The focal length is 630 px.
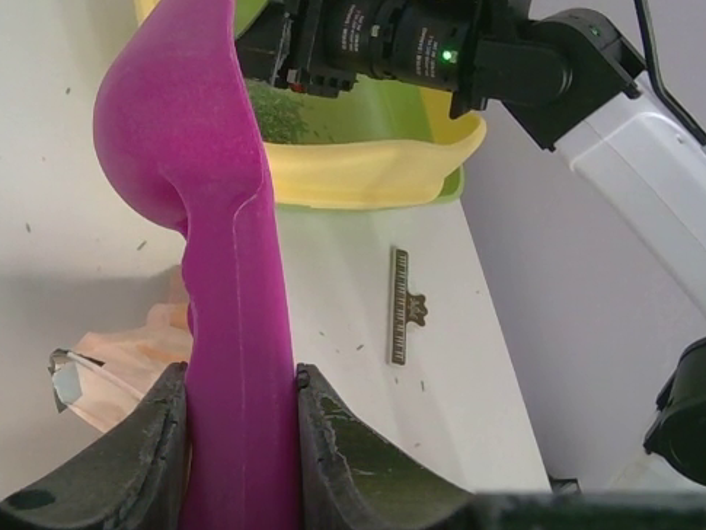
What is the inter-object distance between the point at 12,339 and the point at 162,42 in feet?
1.069

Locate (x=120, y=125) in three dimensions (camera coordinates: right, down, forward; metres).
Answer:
(-0.060, -0.036, 0.156)

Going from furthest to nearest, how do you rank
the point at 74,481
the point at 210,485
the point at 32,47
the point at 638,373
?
the point at 638,373
the point at 32,47
the point at 210,485
the point at 74,481

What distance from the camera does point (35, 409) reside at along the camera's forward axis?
0.400 metres

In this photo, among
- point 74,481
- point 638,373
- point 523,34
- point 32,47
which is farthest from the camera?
point 638,373

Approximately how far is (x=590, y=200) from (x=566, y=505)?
0.900 metres

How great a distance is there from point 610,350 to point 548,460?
0.188 m

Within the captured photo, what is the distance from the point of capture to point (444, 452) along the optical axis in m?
0.721

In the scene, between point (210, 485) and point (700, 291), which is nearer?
point (210, 485)

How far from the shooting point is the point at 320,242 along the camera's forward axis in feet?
2.226

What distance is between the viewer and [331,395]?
118mm

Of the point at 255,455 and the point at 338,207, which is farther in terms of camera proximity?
the point at 338,207

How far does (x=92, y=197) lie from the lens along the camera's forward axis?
0.488 meters

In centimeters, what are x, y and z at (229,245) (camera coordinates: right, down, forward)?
(-2.8, -0.4, 14.0)

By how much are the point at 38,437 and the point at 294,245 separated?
0.325 metres

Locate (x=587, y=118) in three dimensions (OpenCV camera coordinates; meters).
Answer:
(0.130, -0.082, 0.385)

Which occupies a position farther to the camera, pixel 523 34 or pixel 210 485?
pixel 523 34

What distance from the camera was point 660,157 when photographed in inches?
15.06

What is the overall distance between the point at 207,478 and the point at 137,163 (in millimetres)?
85

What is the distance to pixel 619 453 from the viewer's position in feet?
2.893

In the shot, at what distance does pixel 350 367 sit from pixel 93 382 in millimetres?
363

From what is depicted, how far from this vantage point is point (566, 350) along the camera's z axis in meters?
0.914

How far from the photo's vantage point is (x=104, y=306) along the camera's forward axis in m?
0.465
